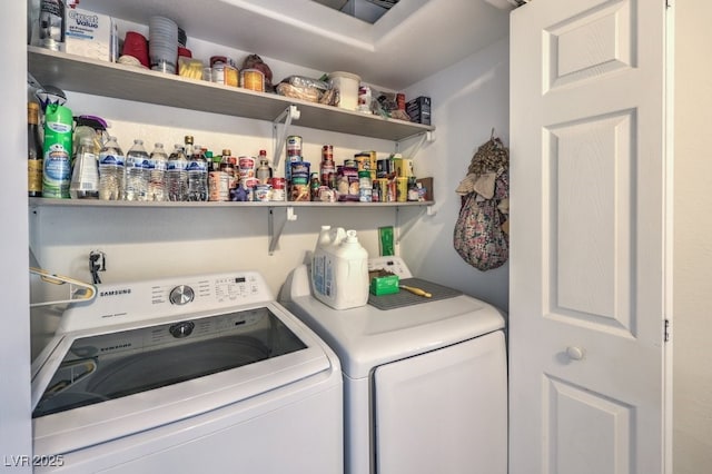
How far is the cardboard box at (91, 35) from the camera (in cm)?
108.3
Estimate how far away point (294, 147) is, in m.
1.57
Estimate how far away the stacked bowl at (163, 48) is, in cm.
124.8
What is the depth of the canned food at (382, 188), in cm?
181.8
